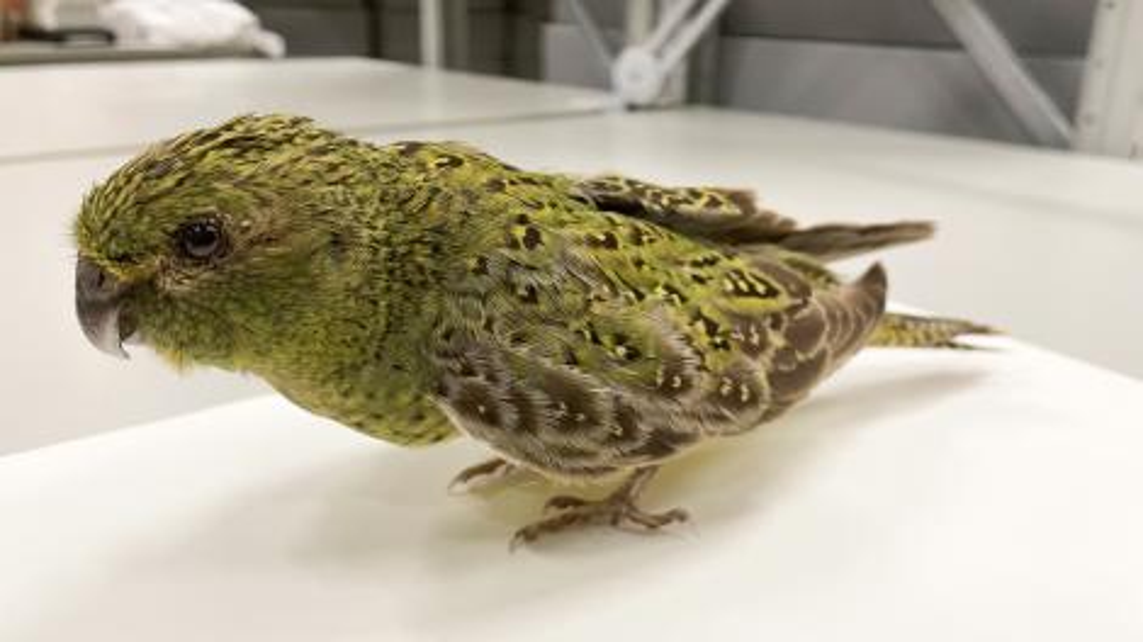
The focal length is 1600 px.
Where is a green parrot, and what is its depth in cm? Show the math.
Location: (482, 297)
Endpoints: (74, 232), (978, 327)
Span in pixels = sqrt((978 - 74)^2 + (327 - 232)^2) = 909 px
Actual span ≈ 18.5 cm
Distance from the camera = focal length * actual span / span in pixels = 1600 * 18.5 / 909 = 32.6 cm
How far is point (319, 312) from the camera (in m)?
0.317
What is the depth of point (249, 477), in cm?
37.1
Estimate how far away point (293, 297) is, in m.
0.314
